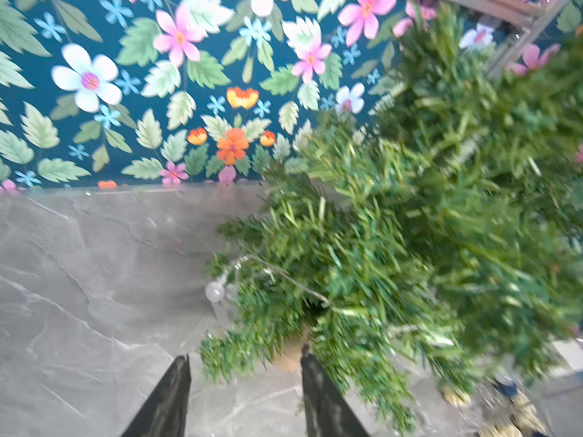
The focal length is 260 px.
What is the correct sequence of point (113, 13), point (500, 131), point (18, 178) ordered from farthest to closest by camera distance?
point (18, 178) → point (113, 13) → point (500, 131)

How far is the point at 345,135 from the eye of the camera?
175 mm

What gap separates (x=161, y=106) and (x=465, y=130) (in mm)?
442

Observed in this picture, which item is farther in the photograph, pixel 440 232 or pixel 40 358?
pixel 40 358

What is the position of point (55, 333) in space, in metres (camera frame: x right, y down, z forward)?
(-0.303, 0.140, 0.282)

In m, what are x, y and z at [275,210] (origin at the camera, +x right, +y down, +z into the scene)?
(-0.013, -0.005, 0.184)

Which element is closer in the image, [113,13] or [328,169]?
[328,169]

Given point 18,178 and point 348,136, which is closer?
point 348,136

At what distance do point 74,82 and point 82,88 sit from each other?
1.2 cm

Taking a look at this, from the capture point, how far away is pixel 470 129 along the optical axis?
155mm

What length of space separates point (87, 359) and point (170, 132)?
370mm

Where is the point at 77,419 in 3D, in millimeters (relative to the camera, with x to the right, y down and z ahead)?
(-238, 211, 248)

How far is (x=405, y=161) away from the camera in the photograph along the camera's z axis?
174 millimetres

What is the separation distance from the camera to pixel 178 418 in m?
0.07

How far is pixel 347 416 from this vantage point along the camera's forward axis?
0.07m

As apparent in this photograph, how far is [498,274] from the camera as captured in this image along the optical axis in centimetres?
14.7

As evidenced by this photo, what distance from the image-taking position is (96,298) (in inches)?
12.85

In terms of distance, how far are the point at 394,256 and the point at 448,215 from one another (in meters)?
0.04

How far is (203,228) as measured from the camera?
1.561 feet

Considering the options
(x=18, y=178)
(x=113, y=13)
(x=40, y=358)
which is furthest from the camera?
(x=18, y=178)

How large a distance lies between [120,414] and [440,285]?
34.8 cm

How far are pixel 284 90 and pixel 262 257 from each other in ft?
1.34

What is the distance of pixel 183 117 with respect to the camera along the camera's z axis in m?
0.46
